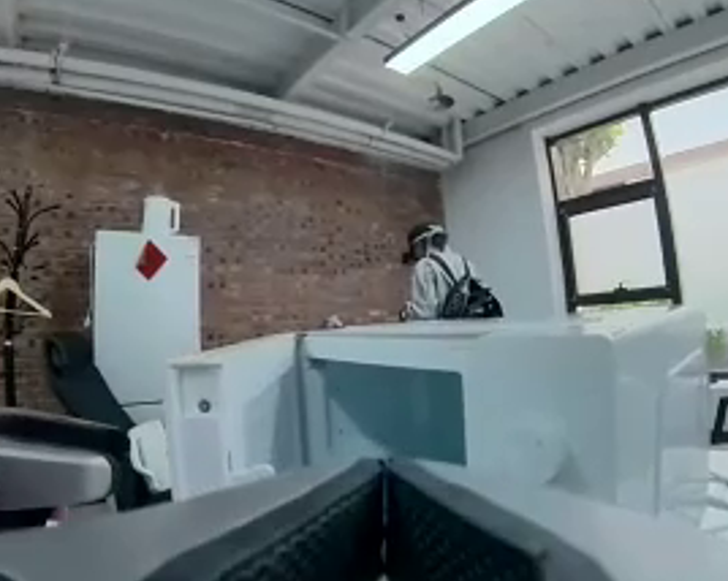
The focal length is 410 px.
Q: Does pixel x=370, y=145 or pixel x=88, y=175 sit farther from the camera?
A: pixel x=370, y=145
Q: Of the two, pixel x=615, y=248 and pixel x=139, y=199, which is closest to the camera?
A: pixel x=139, y=199
Q: Distance of pixel x=680, y=55 from the lens?
A: about 211 cm
